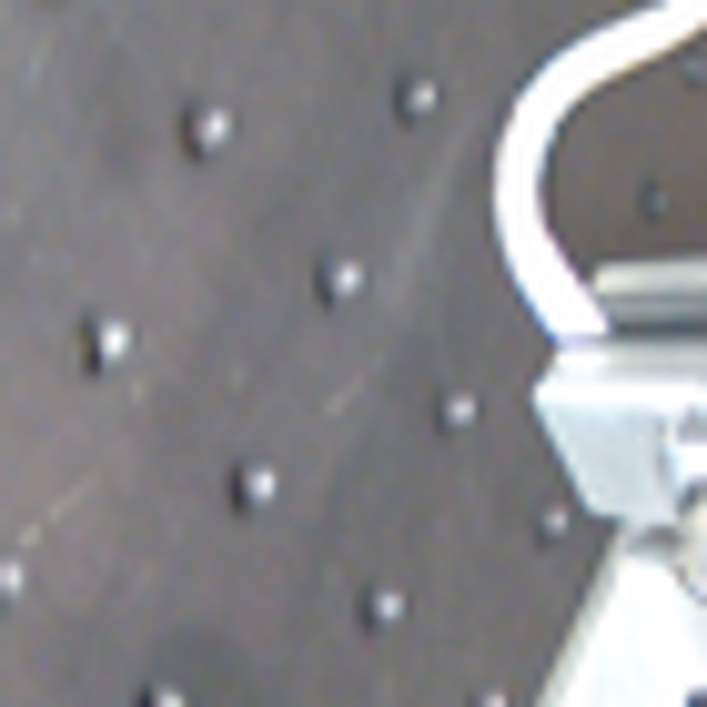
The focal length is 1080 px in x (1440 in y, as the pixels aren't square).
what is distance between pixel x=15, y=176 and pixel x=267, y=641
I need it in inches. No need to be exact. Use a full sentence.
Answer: Pixel x=15, y=176 and pixel x=267, y=641 sit about 2 in from each other.
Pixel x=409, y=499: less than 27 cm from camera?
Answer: yes
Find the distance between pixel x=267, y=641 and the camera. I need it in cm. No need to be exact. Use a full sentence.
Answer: The estimated depth of pixel x=267, y=641 from the camera is 14 cm.
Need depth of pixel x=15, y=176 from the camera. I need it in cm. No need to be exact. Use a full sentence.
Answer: The camera sees pixel x=15, y=176 at a depth of 12 cm.
